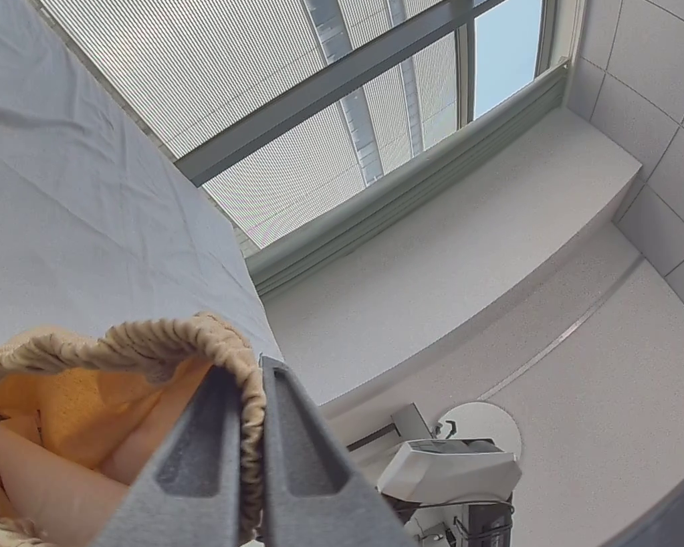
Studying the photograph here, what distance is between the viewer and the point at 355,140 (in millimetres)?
1735

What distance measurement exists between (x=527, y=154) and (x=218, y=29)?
2.296m

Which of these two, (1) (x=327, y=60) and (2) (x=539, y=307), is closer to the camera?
(1) (x=327, y=60)

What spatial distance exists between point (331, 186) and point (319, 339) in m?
0.916

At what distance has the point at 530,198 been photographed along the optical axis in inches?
89.90

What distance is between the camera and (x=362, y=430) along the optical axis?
2618 mm

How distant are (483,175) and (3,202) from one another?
2.613 m

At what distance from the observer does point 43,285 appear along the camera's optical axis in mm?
347

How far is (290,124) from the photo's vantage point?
55.03 inches

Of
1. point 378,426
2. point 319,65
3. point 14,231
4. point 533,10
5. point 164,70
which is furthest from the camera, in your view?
point 378,426

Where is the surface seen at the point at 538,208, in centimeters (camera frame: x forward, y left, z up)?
(224.9, -132.6, 36.0)

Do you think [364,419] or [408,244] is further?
[364,419]

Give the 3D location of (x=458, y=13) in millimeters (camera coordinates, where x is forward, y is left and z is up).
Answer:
(1405, -651, 1195)

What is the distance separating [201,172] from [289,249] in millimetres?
744

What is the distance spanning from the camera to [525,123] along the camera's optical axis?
2.347 metres

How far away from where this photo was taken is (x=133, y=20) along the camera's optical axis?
78.1cm

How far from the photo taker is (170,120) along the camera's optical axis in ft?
3.867

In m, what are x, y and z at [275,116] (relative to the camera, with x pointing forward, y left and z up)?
(1.378, 0.266, 0.675)

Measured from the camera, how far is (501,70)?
201.6 centimetres

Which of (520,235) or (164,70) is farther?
(520,235)

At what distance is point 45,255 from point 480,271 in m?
2.191

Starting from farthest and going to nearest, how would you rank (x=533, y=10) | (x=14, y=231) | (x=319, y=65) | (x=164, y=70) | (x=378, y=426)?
(x=378, y=426)
(x=533, y=10)
(x=319, y=65)
(x=164, y=70)
(x=14, y=231)

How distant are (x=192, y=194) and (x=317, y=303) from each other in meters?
1.168
